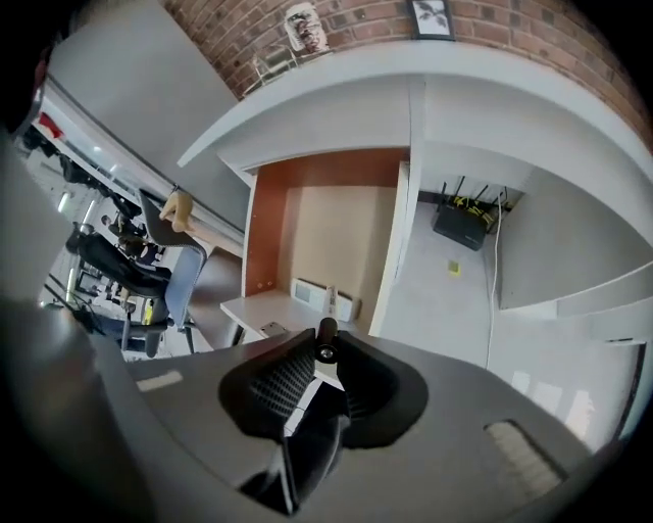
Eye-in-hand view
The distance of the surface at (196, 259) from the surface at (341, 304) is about 26.4 inches.
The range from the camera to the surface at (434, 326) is 19.8 inches.
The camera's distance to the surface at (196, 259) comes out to 22.2 inches.
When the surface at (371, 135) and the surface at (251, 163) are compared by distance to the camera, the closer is the surface at (371, 135).
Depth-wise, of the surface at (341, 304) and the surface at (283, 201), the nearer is the surface at (341, 304).
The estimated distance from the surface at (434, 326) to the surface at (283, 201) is 26.8 inches.
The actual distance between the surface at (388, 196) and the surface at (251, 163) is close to 9.7 inches.
